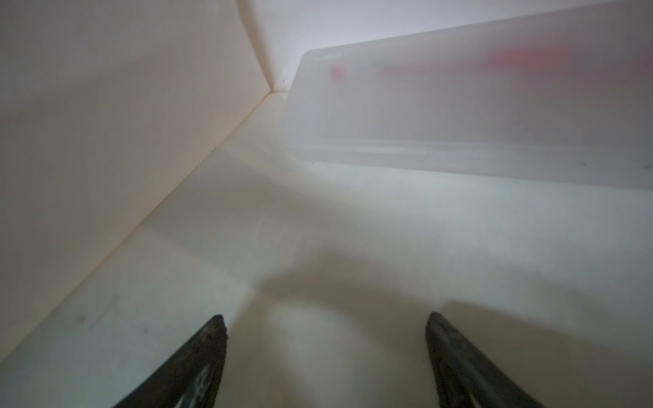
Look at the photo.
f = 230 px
(1) depth from camera for the point at column 473, row 301
[inches] Leave out the unit.
Solution: 3.8
(2) how far is it the point at column 473, row 301 to the point at column 384, row 174
[inches] Leave out the unit.
Solution: 2.8
(3) Is the point at column 406, row 209 at less than 9 in from the camera?
Solution: Yes.
(4) How far away does the point at column 550, row 181 sit from the point where this was shot, in inches? Leave out the unit.
Solution: 4.3
(5) Quick one: depth of the point at column 295, row 166, in inches? Leave out the unit.
Solution: 6.0
(6) Compute the depth of the point at column 384, row 174 in camera coordinates. [inches] Leave out the unit.
Solution: 5.3
(7) Estimate, in the real 3D scene, the distance from the point at column 462, row 242 to the point at column 351, row 187. [inches] Leave out the unit.
Solution: 2.4
(8) What distance is the point at column 462, row 242 from the camera at, in inches? Leave out the unit.
Solution: 4.2
